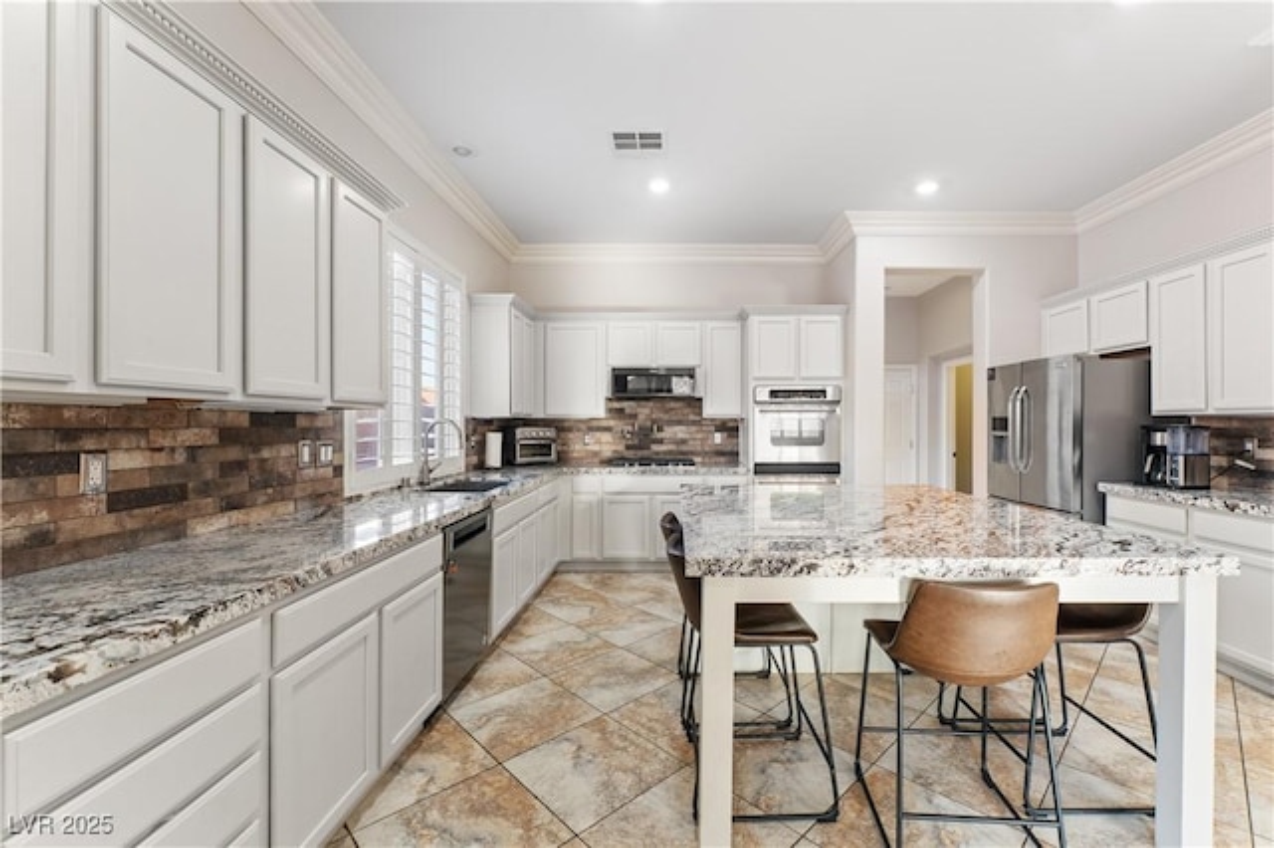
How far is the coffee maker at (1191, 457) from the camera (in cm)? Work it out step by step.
Edge pixels: (1188, 424), (1188, 489)
Actual size ~ 37.3 cm
Size in pixels = 489 - 424 = 65 px
Focal length ~ 540 px
Distance from the camera = focal length * actual size / size in pixels = 540 * 37.3 / 65 = 309.9 cm
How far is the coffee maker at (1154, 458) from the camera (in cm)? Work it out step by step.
Edge pixels: (1155, 424), (1154, 485)
Actual size ~ 37.7 cm
Size in pixels = sqrt((1155 - 1154)**2 + (485 - 424)**2) = 61 px
Distance from the camera = focal length * actual size / size in pixels = 540 * 37.7 / 61 = 333.7 cm
